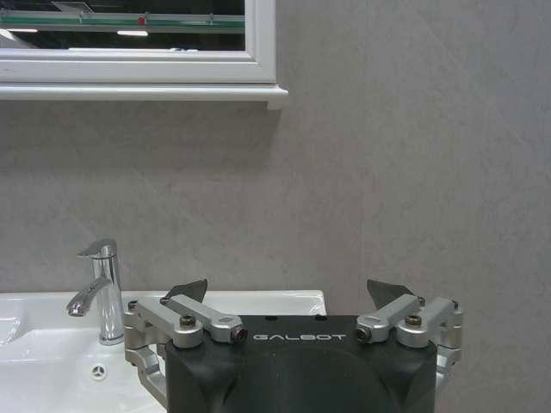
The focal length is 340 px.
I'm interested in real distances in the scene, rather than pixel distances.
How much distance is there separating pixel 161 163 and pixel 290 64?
0.316m

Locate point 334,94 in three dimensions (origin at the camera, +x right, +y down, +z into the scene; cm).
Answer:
(12.7, -22.2, 65.1)

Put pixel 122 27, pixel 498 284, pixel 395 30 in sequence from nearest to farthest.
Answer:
pixel 122 27
pixel 395 30
pixel 498 284

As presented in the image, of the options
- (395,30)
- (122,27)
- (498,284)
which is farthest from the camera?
(498,284)

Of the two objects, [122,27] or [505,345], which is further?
[505,345]

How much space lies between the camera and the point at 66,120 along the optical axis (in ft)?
2.095

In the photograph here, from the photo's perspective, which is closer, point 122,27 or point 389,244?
point 122,27

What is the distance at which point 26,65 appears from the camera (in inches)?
20.22

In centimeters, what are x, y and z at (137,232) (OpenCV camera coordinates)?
(-26.6, 5.0, 67.4)

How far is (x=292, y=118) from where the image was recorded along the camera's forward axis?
655 mm

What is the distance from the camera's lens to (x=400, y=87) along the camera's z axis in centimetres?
65.3

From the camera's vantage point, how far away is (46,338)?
631mm

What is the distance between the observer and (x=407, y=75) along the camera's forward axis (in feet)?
2.133

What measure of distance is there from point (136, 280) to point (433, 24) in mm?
777

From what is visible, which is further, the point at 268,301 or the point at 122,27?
the point at 268,301

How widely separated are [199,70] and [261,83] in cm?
10.0

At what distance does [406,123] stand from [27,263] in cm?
81.5

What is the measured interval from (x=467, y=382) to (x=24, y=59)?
41.59 inches

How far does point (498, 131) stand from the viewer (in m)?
0.669

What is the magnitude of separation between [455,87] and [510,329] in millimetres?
540

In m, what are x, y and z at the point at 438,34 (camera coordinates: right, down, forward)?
(0.329, -0.336, 0.641)

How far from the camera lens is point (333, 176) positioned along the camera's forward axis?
67.4cm

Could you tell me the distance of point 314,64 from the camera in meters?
0.641
